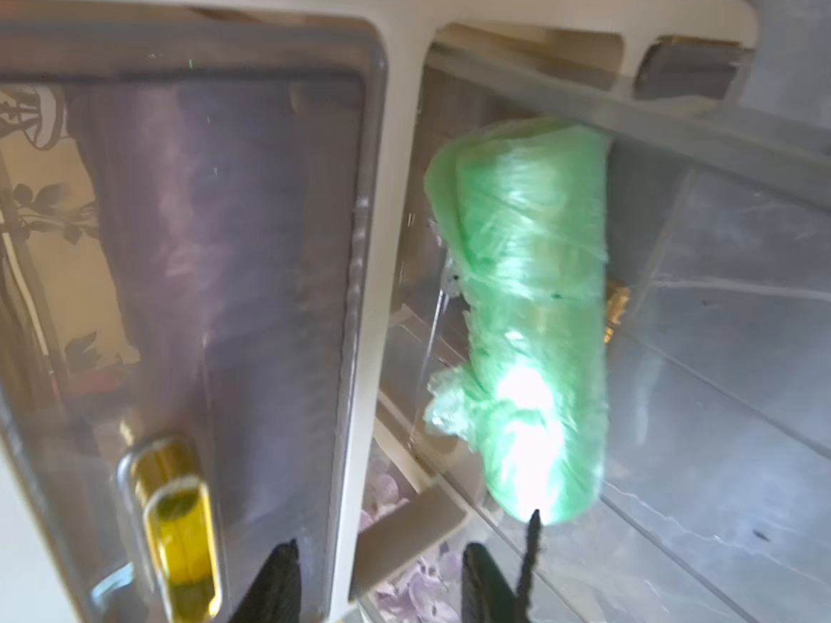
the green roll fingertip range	8.8 centimetres.
